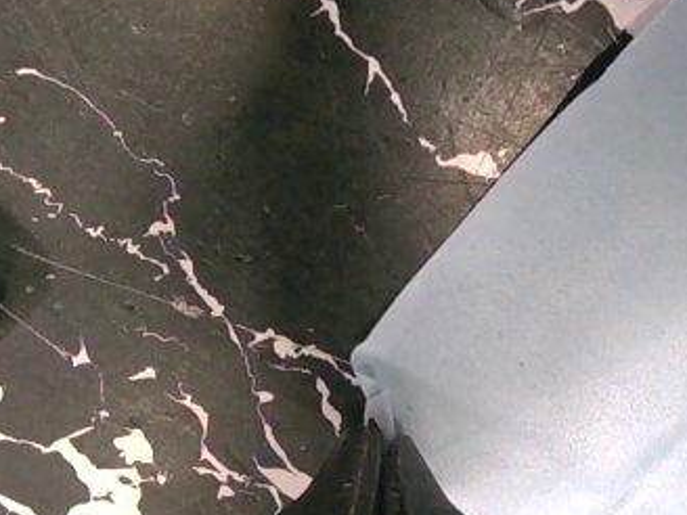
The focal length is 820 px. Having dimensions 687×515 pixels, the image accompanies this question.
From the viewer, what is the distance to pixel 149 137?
0.13 m

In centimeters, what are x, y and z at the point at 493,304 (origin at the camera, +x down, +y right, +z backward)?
(0.8, 2.5, -13.7)

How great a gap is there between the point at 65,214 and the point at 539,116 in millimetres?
74

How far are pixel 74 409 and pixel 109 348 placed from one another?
0.01 m

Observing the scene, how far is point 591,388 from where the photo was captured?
5.62 inches

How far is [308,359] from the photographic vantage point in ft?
0.46

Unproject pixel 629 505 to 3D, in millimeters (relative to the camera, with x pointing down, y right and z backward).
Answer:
(48, 56, -153)

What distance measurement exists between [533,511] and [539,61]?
8.4 centimetres

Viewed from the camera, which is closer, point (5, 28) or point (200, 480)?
point (5, 28)

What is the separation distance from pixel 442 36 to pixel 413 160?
18mm

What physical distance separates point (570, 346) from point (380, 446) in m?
0.04

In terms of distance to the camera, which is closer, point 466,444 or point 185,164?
point 185,164

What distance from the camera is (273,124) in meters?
0.12

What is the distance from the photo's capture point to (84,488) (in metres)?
0.15

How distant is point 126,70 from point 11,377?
0.187 ft

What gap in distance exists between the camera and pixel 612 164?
0.13 meters

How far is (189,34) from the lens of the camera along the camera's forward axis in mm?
120

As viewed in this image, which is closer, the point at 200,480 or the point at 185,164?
the point at 185,164

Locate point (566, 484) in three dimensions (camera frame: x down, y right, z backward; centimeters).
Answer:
(4.3, 4.2, -15.1)

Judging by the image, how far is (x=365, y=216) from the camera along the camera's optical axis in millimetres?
131

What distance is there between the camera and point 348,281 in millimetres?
135
